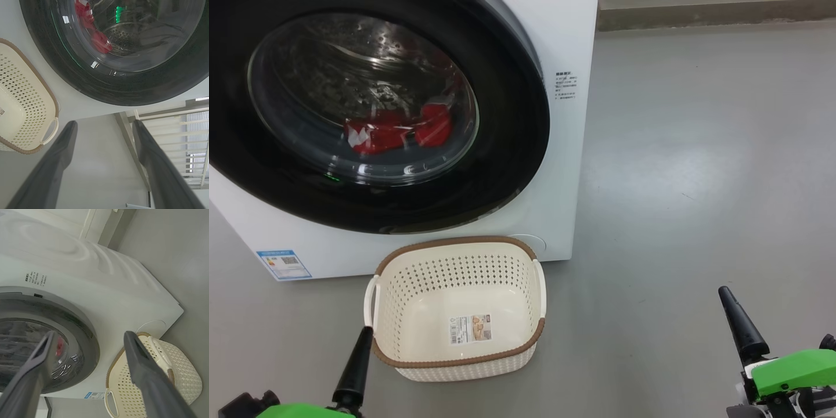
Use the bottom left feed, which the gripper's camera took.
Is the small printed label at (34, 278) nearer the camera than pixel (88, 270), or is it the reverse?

small printed label at (34, 278)

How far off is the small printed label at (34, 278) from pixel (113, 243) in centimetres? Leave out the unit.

91.5

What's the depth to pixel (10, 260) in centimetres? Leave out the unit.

35.3

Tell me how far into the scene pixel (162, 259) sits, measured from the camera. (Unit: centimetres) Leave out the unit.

77.8

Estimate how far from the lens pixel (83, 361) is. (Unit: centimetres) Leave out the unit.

55.8

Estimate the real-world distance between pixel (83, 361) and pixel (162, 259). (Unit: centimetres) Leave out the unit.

55.4

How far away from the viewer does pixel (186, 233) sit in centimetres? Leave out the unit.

68.9

